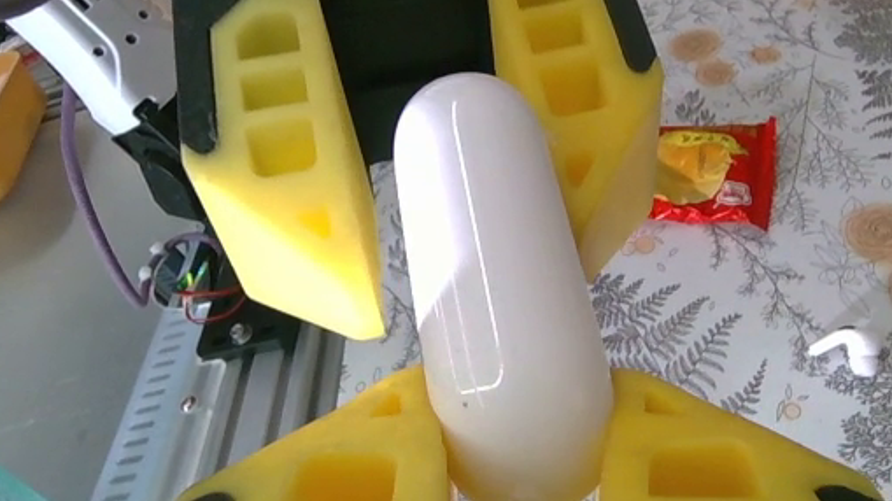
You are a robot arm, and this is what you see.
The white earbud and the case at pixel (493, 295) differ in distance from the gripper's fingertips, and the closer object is the case.
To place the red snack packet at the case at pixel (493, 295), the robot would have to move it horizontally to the left in the image.
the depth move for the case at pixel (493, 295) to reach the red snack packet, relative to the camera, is farther
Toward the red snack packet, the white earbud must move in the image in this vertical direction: up.
